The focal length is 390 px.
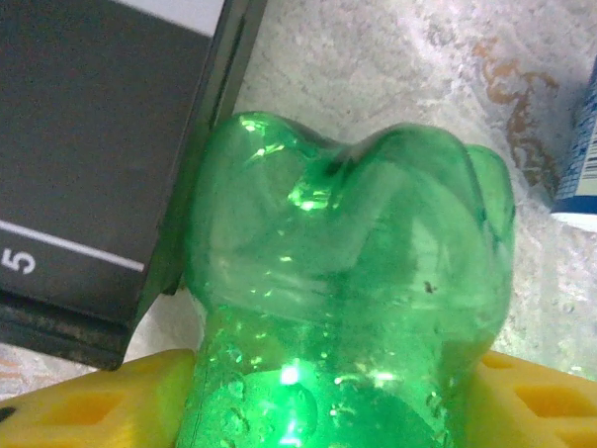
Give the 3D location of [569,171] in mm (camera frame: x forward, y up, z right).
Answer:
(94, 13, 68)

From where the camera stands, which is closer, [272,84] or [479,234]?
[479,234]

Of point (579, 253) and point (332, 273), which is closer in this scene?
point (332, 273)

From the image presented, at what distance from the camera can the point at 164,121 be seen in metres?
0.064

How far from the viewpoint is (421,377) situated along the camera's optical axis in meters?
0.065

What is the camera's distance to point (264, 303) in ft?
0.219

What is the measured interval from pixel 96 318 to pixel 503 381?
7.4 centimetres

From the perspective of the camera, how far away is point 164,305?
0.362 feet

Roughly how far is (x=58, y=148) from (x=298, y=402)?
2.22 inches

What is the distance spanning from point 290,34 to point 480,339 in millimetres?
85

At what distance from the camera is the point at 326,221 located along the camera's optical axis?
6.7 cm

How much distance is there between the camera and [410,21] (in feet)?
0.333

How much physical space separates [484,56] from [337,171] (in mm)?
66

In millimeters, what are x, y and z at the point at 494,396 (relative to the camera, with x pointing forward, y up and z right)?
(64, -29, 33)

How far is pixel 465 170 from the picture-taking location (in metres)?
0.071

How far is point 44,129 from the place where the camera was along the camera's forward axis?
63 millimetres

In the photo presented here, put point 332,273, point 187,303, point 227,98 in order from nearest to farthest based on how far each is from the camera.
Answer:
point 332,273
point 227,98
point 187,303

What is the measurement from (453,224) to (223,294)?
4.2cm

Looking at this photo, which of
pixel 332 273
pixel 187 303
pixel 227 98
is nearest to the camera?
pixel 332 273

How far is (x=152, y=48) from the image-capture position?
0.204ft

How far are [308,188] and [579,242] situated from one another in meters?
0.096

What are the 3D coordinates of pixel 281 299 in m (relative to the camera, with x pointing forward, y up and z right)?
(0.066, -0.013, -0.003)

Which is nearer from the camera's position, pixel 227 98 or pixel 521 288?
pixel 227 98
